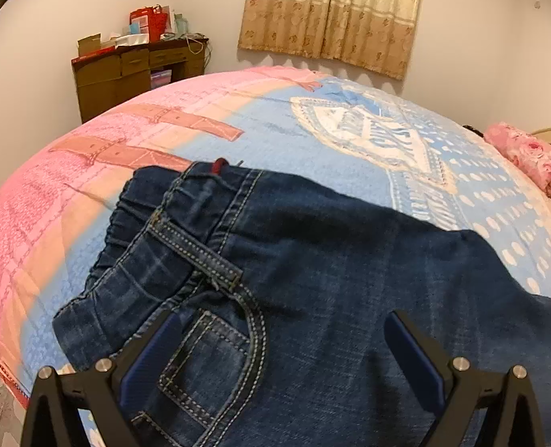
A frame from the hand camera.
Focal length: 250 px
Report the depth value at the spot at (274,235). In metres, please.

0.142

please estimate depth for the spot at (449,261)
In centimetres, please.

15.2

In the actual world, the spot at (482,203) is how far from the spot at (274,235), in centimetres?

38.9

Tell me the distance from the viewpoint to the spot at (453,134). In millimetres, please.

691

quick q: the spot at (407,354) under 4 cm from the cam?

nope

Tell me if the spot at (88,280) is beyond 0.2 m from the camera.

nope

